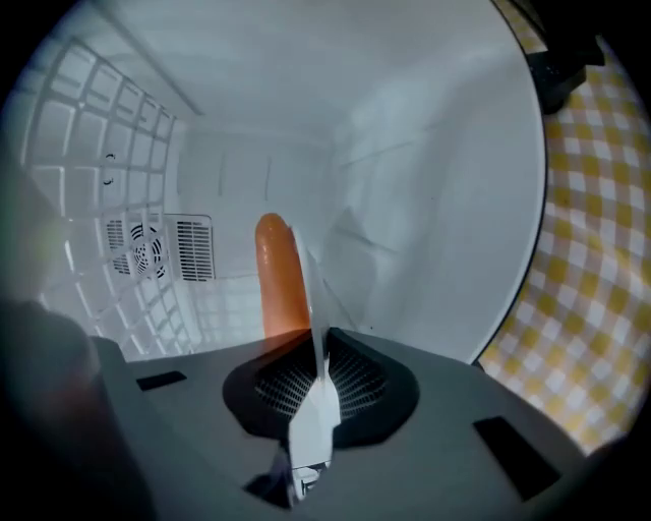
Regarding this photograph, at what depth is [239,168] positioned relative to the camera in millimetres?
142

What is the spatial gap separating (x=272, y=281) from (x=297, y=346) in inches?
1.97

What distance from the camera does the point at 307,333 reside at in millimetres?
96

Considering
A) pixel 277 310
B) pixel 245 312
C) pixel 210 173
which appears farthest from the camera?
pixel 245 312

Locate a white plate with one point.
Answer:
(310, 306)

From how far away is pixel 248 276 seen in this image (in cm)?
19.2

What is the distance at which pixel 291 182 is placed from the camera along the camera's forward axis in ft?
0.55

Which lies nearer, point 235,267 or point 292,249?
point 292,249

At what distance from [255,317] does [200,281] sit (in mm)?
95

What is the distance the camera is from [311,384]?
95 millimetres

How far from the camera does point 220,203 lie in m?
0.15

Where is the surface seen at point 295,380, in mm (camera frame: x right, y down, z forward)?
(-19, 75, 77)

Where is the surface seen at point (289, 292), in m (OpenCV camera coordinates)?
(-0.028, 0.027, 0.108)

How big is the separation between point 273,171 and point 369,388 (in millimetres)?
205

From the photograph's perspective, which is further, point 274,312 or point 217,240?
point 217,240

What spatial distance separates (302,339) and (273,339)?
1.8 cm

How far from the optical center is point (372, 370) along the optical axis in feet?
0.21

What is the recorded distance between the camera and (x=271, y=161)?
15.0cm
